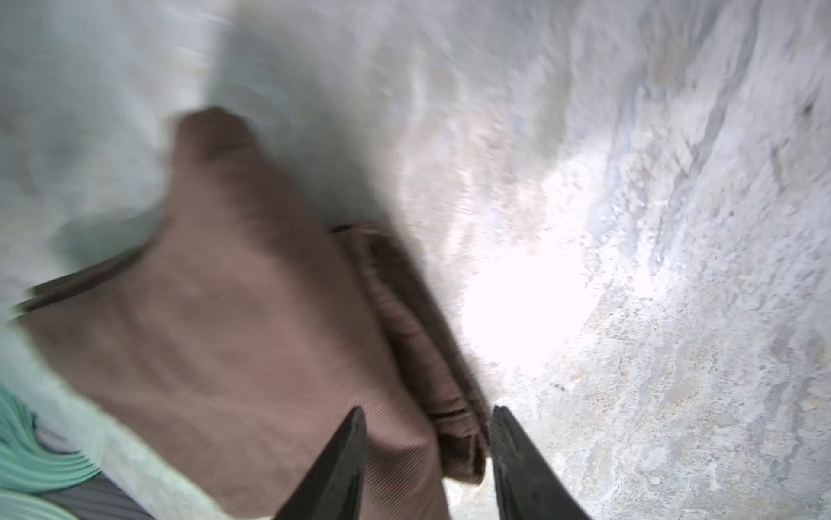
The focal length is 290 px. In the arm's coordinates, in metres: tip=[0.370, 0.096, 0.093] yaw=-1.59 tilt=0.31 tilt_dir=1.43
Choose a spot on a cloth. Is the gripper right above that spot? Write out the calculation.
Cloth: pixel (238, 367)
Going straight down, the gripper lands at: (466, 290)
Error right in the picture ≈ -0.120 m
Error up in the picture ≈ -0.038 m
Picture right, in the arm's axes = (cos(yaw), sin(yaw)) = (cos(-1.59), sin(-1.59)) = (-0.019, -1.000)
Picture up, in the arm's axes = (-sin(yaw), cos(yaw)) = (1.000, -0.019)
Move = error right × picture right + error up × picture up = -0.120 × (-0.019, -1.000) + (-0.038) × (1.000, -0.019) = (-0.036, 0.121) m
Goal = tip + move = (0.370, 0.096) + (-0.036, 0.121) = (0.334, 0.217) m
Distance to move = √((-0.036)² + 0.121²) = 0.126 m
Lined up (within 0.02 m)? 0.126 ≥ 0.02, so no
